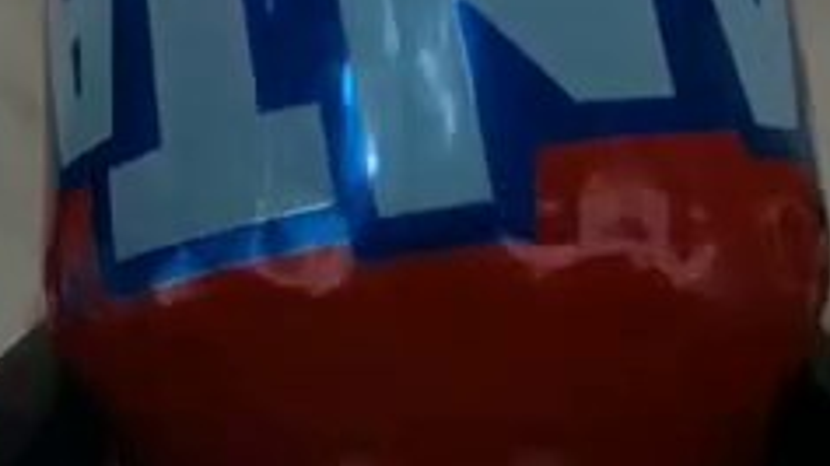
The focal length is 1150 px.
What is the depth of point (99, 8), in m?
0.085
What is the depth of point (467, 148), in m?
0.072
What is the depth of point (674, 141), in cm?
7.4
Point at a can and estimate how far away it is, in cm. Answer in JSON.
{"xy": [436, 268], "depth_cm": 7.1}
